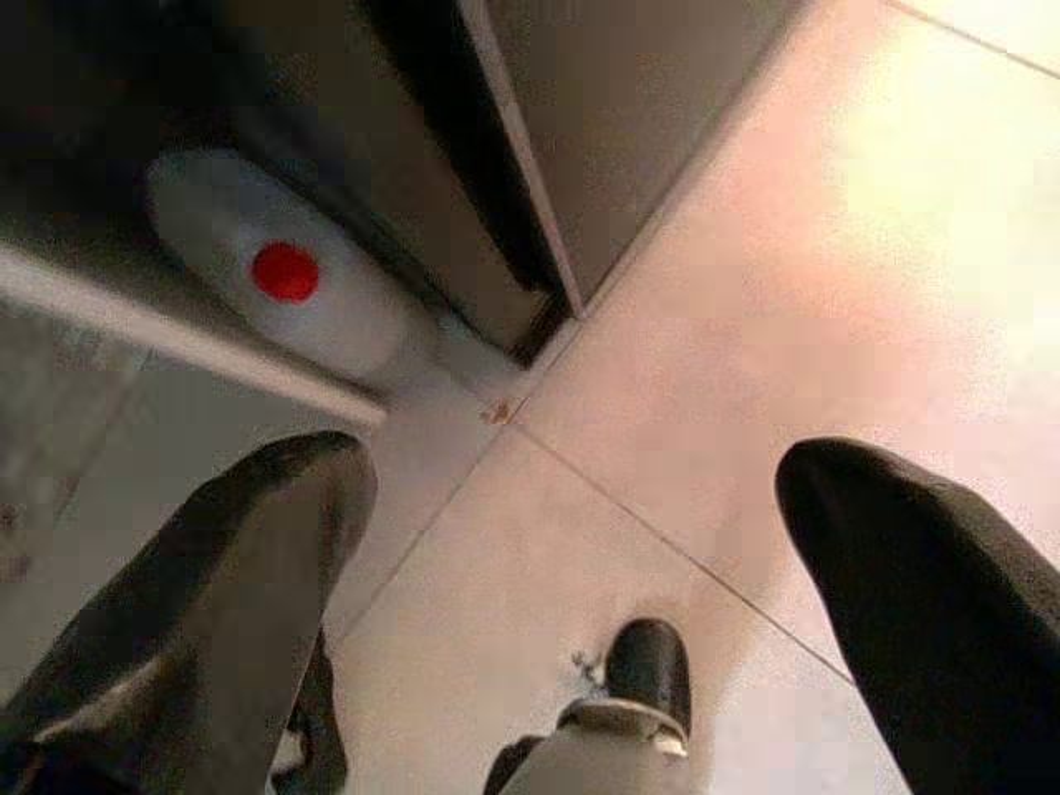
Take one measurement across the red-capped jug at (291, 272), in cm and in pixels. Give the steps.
Physical span ≈ 28.2 cm
Edge pixels: (163, 158), (410, 378)
Apparent span = sqrt((410 - 163)^2 + (378 - 158)^2) = 331 px
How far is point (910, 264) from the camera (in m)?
0.613
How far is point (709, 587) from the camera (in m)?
0.596
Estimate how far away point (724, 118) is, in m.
0.653
